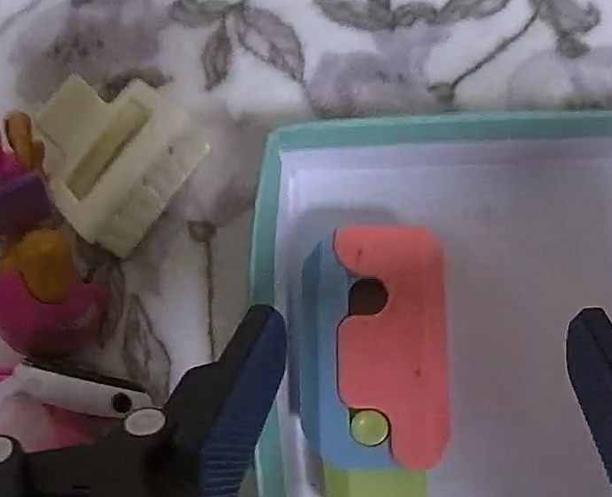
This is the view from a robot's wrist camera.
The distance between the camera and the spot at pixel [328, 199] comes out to 18.1 cm.
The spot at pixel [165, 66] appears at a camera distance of 20.0 cm.
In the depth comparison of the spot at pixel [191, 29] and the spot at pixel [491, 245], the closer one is the spot at pixel [491, 245].
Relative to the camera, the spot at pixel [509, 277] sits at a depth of 16.7 cm.
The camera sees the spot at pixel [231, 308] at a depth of 17.8 cm.
